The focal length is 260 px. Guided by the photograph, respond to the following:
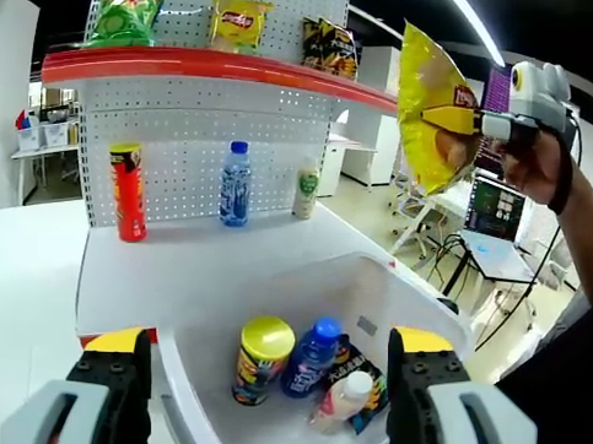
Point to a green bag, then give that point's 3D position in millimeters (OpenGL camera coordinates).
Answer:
(124, 15), at (-221, 277, -202)

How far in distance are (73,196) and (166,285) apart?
3.083 metres

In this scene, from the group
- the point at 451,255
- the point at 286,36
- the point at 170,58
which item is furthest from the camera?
the point at 451,255

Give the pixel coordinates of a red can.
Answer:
[127,193]

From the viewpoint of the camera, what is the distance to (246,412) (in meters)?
0.369

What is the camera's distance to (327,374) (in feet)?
1.441

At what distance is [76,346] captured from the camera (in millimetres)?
352

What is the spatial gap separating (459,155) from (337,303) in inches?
14.71

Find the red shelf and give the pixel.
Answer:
[213,66]

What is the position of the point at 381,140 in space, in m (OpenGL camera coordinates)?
(1.514, 1.403, -4.224)

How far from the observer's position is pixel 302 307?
44.3 cm

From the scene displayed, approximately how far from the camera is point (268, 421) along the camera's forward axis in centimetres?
36.3

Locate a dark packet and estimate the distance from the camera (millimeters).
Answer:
[351,366], 451 millimeters

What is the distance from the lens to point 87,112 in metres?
0.392

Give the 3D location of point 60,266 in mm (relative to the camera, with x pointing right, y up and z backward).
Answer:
(-687, -148, -518)

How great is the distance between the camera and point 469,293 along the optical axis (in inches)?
83.38

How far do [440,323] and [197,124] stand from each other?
0.665 metres

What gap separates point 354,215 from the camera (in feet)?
10.829

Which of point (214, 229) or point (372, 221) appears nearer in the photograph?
point (214, 229)

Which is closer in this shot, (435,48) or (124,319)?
(435,48)

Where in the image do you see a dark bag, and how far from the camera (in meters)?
[330,45], 0.533 meters

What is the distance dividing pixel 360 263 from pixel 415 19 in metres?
4.048

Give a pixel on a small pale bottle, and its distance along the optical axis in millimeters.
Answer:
(305, 193), 718 millimeters
